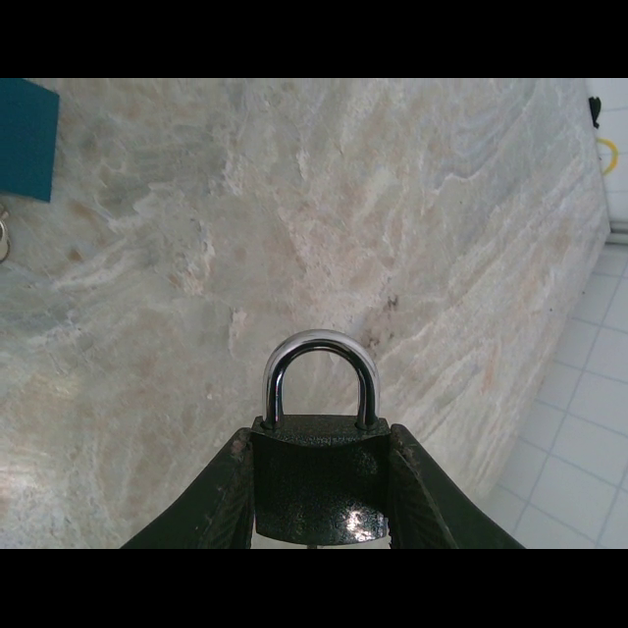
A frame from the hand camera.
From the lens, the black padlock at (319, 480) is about 88 mm away.
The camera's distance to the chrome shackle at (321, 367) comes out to 248 mm.
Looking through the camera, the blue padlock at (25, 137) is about 118 mm away.
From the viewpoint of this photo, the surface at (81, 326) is 154 mm away.
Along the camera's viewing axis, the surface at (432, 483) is 65 mm out.
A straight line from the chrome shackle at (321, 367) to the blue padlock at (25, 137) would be 183 mm long.
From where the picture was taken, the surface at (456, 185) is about 292 mm away.
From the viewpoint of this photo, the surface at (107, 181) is 147 mm away.
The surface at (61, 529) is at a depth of 169 mm.
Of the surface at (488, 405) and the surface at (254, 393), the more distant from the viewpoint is the surface at (488, 405).
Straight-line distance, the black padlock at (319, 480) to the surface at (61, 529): 150 mm.
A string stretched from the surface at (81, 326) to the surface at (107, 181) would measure 58 mm.
